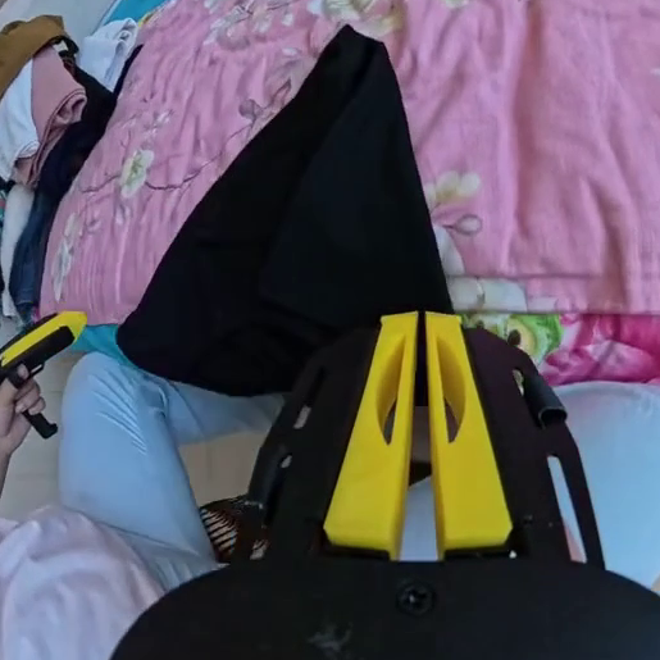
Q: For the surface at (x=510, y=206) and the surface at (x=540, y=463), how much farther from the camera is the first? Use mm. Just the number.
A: 126
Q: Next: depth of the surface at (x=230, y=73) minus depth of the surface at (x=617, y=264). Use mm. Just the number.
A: 225
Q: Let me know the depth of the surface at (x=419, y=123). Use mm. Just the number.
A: 224
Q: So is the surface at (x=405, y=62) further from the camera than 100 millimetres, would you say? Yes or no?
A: yes
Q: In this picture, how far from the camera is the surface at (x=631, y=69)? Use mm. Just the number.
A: 142
